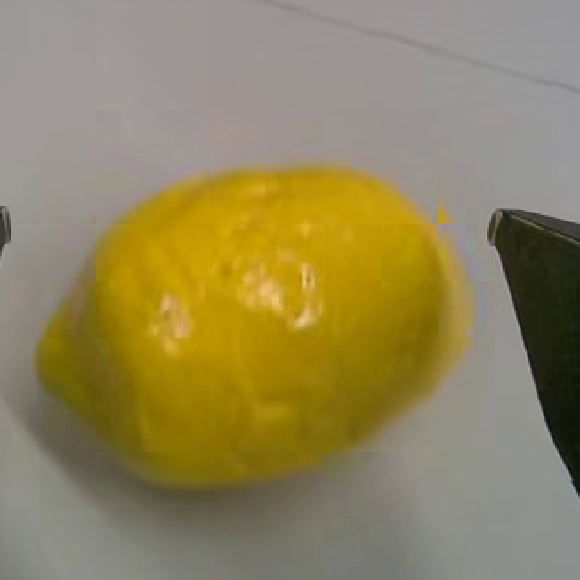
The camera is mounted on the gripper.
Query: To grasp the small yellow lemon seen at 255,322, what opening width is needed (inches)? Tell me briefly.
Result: Somewhere near 2.5 inches.
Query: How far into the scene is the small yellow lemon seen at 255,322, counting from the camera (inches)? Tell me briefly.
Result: Roughly 4.1 inches.
